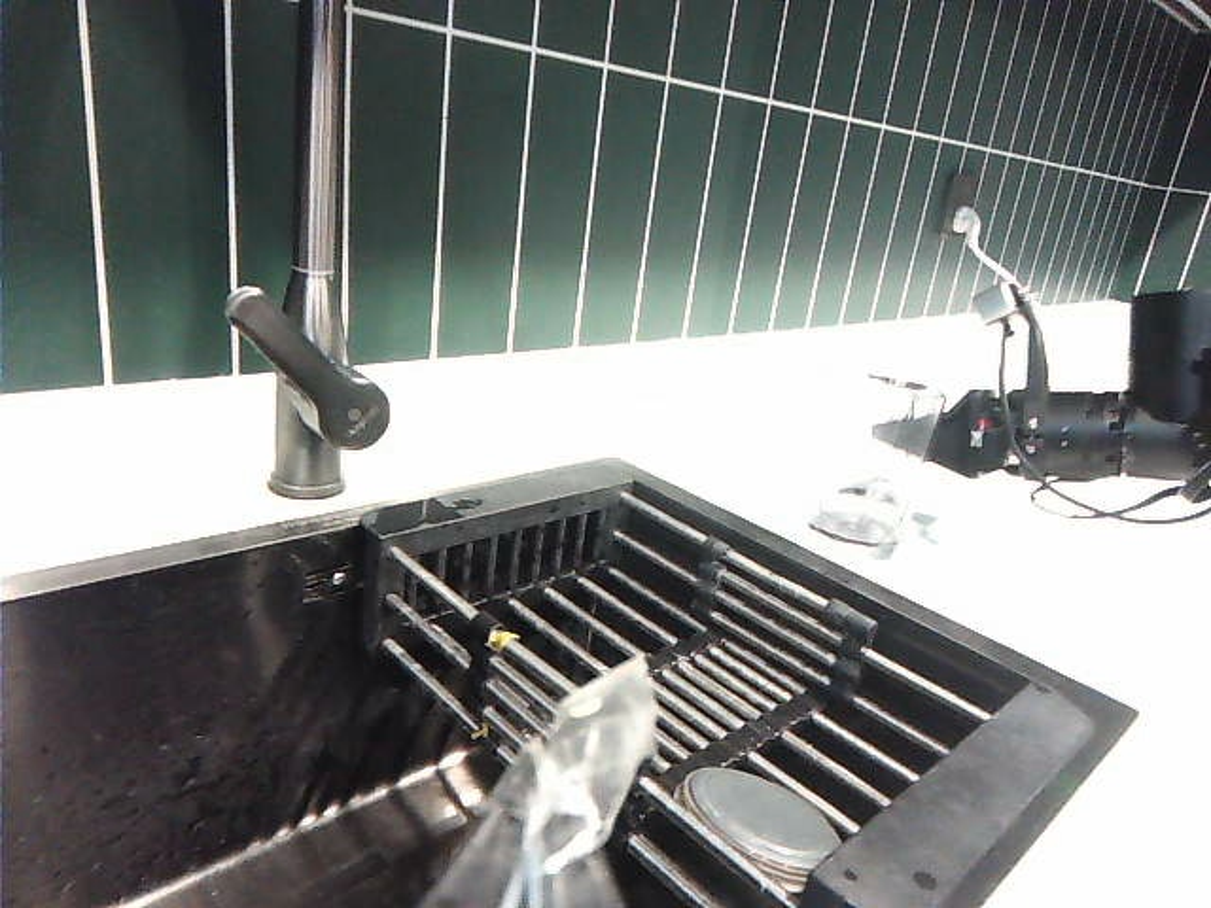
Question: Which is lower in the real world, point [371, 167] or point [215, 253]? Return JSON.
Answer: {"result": "point [215, 253]"}

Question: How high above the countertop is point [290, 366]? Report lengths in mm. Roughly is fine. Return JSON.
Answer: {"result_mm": 104}

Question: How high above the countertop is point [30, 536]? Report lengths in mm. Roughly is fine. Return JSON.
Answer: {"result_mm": 0}

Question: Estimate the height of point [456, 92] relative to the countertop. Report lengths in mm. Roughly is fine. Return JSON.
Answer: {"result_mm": 256}

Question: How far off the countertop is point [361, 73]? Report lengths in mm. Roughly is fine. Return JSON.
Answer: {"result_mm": 257}

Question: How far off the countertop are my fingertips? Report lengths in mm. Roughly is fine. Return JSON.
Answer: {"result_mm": 170}

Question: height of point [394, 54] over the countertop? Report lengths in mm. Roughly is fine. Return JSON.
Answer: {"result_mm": 272}

